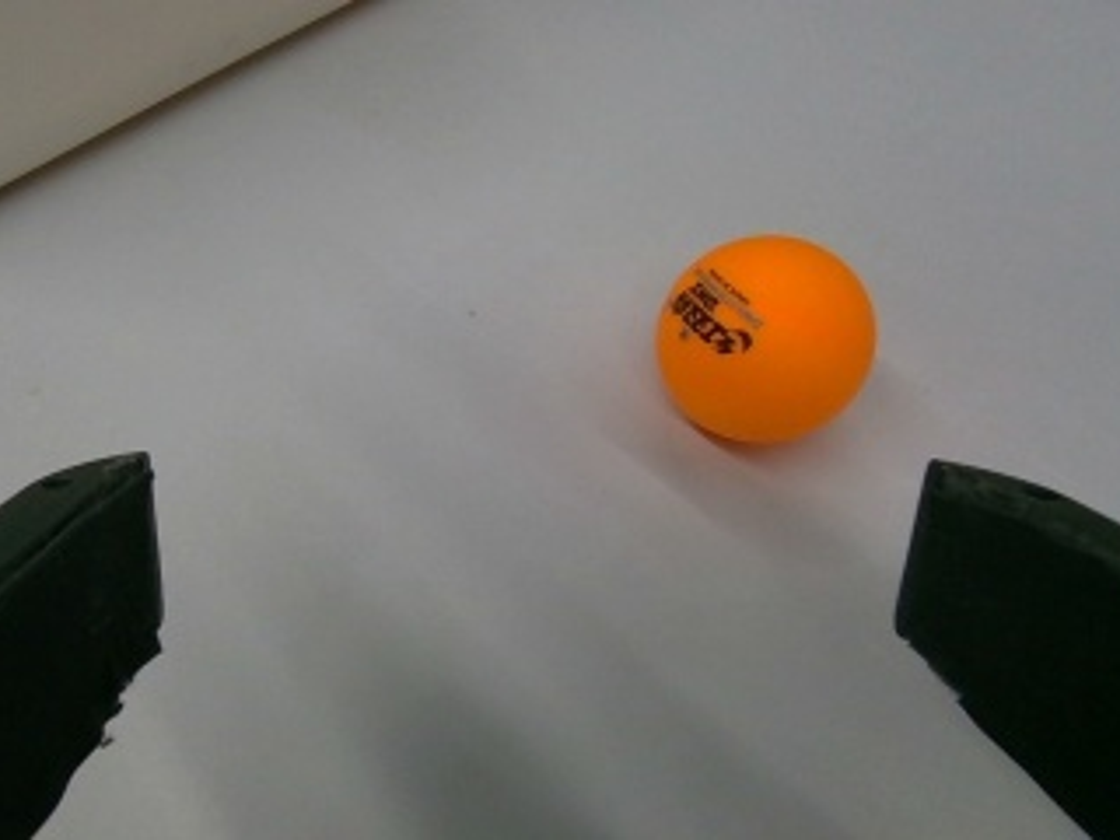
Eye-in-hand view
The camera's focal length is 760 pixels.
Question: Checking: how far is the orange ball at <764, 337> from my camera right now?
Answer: Around 13.1 cm

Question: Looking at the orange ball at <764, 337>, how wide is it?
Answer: Around 3.8 cm

